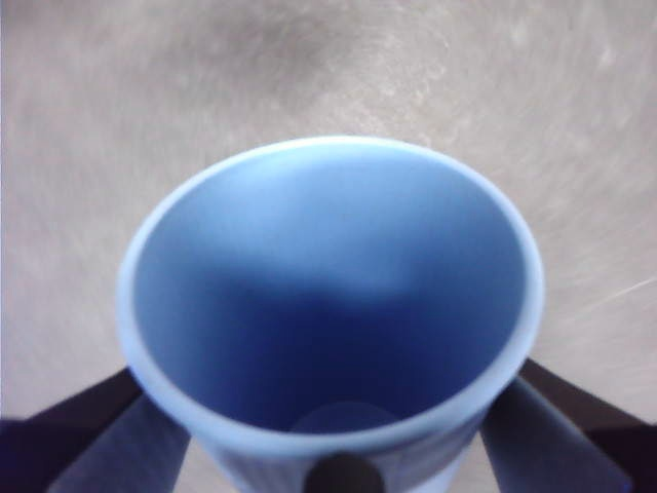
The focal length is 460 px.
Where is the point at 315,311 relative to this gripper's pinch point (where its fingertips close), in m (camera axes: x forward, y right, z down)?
(0.010, -0.006, -0.005)

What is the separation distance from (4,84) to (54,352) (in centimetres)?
12.0

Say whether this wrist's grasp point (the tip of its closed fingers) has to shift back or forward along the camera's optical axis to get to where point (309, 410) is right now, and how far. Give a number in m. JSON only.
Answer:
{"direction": "forward", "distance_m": 0.034}

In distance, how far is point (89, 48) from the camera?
221 millimetres

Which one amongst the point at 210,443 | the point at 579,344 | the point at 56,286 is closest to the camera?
the point at 210,443

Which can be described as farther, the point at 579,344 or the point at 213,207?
the point at 579,344

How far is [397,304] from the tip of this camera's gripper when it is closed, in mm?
21

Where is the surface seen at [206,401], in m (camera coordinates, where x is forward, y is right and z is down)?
(0.114, -0.032, 0.038)

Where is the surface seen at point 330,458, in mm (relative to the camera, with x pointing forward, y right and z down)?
(63, -1, 29)

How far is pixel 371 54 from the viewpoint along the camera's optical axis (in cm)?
28.1

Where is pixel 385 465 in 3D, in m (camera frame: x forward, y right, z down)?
(0.070, 0.007, 0.033)

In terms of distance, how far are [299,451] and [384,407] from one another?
4.30 inches

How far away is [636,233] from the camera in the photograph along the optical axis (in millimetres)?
336

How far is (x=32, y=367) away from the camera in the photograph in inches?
7.34

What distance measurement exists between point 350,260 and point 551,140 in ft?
0.82

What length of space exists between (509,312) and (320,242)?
0.06 m

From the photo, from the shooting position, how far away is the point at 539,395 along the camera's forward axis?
97 millimetres

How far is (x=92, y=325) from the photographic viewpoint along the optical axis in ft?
0.65

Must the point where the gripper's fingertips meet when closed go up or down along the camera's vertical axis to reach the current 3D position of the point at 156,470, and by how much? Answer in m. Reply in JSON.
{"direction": "down", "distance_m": 0.021}

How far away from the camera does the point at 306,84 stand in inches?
10.24

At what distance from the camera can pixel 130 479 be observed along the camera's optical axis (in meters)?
0.10

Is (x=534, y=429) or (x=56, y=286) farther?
(x=56, y=286)

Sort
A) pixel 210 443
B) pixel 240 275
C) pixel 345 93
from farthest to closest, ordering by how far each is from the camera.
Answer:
1. pixel 345 93
2. pixel 240 275
3. pixel 210 443

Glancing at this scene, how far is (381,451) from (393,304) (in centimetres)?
7.6

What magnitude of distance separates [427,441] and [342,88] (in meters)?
0.23

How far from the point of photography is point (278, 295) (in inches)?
5.32
